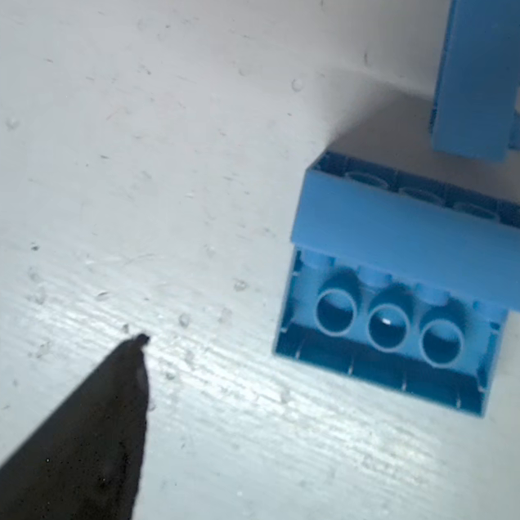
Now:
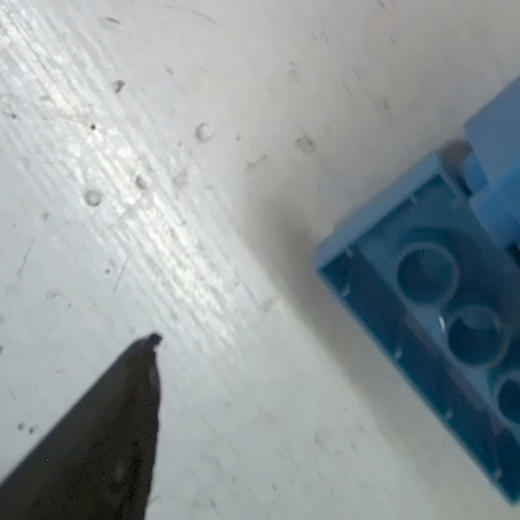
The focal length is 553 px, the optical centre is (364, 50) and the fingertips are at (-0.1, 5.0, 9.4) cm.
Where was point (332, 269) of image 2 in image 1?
[283, 345]
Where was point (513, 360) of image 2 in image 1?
[425, 322]
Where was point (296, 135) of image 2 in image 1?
[232, 283]
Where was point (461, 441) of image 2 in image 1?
[421, 397]
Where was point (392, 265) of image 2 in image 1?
[315, 317]
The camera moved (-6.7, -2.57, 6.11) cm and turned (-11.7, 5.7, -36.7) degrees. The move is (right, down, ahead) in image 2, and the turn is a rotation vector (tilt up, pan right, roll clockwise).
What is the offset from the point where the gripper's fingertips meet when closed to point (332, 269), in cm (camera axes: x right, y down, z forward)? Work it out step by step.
Match in image 1: (283, 345)
Lens distortion: small
Corrected for the turn = (283, 345) rotated by (11.7, -5.7, 36.7) degrees = (115, 110)
Disparity in x = 115 - 332 = -217 px
Pixels from centre = 115 - 364 = -249 px
Depth = (focal length · move right - pixels from centre · move ahead) / disparity = (553 · (-6.7) - (-249) · 6.11) / (-217) = (-3705.1 - (-1521.39)) / (-217) = -2183.71 / (-217) = 10.1 cm
Right of the camera ≈ -0.6 cm
Down from the camera ≈ 3.8 cm
Offset = (right, down, depth) - fingertips = (-0.6, 3.8, 10.1) - (-0.1, 5.0, 9.4) = (-0.5, -1.2, 0.7) cm
Is that point where the fingertips would close? maybe
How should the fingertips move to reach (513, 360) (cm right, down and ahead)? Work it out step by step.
Match in image 1: (425, 322)
Lens distortion: small
Corrected for the turn = (425, 322) rotated by (11.7, -5.7, 36.7) degrees = (241, 169)
Disparity in x = 241 - 513 = -272 px
Pixels from centre = 241 - 364 = -123 px
Depth = (focal length · move right - pixels from centre · move ahead) / disparity = (553 · (-6.7) - (-123) · 6.11) / (-272) = (-3705.1 - (-751.53)) / (-272) = -2953.57 / (-272) = 10.9 cm
Right of the camera ≈ 3.0 cm
Down from the camera ≈ 5.7 cm
Offset = (right, down, depth) - fingertips = (3.0, 5.7, 10.9) - (-0.1, 5.0, 9.4) = (3.1, 0.7, 1.5) cm
Is that point where the fingertips would close? maybe
